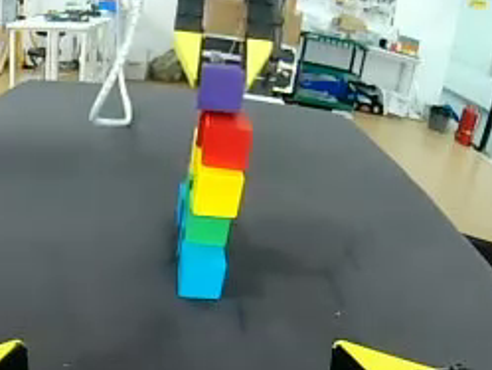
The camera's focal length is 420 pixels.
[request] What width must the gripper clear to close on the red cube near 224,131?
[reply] I'd say 3.3 cm.
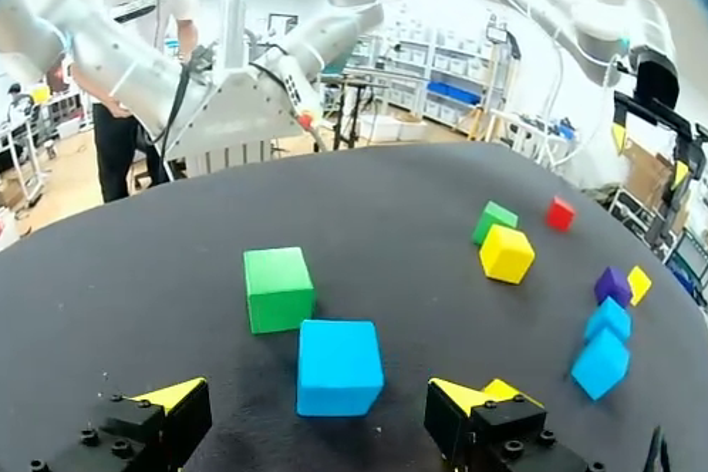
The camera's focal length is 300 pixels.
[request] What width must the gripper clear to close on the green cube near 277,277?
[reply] I'd say 2.9 cm.
